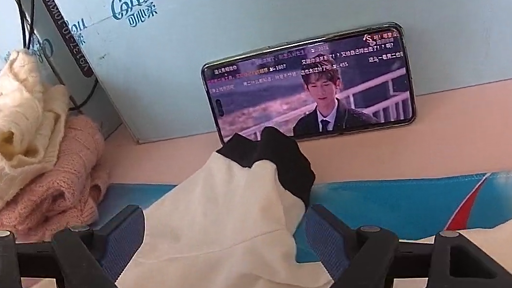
The width across the phone works out to 8 cm.
